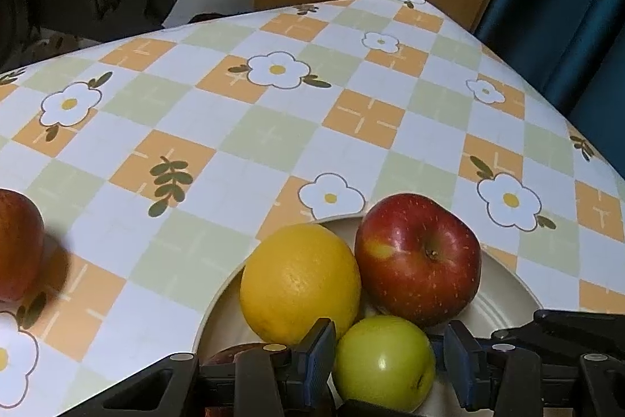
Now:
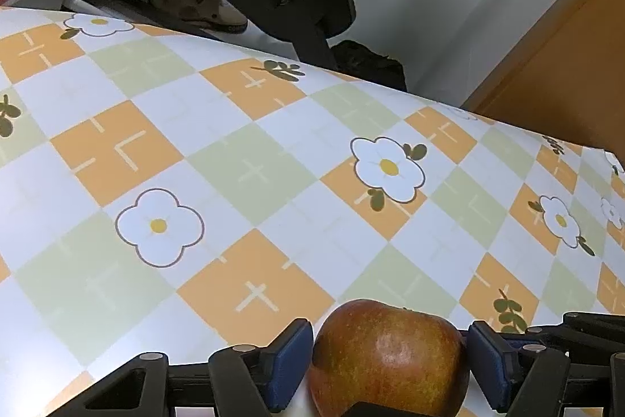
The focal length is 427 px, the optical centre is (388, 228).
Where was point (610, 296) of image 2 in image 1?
[354, 113]
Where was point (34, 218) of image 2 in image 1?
out of view
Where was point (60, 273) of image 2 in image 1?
out of view
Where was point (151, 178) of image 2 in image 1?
out of view
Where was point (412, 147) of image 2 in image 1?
[98, 75]
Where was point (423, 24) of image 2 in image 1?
out of view
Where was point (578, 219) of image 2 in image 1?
[311, 56]
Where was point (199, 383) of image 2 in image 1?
on the gripper
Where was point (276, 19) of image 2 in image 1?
[111, 27]
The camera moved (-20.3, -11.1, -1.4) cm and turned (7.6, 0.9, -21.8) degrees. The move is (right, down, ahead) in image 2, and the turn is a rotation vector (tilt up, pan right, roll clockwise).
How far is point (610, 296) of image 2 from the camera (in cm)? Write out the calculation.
In image 1: (354, 113)
Lens distortion: too large to triangulate
Estimated depth ≈ 34.1 cm
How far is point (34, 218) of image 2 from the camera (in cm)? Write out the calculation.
In image 1: out of view, so can't triangulate
Estimated depth ≈ 14.0 cm
